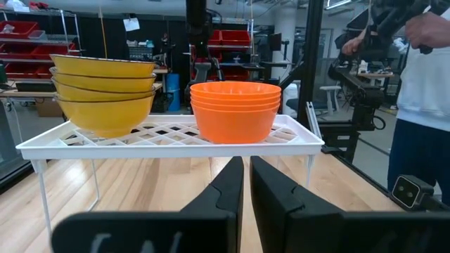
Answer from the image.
Would moving the gripper 8 centimeters in its pointing direction leave it still before the stacked round orange mini bowls at <235, 109>?
[A] Yes
[B] No
A
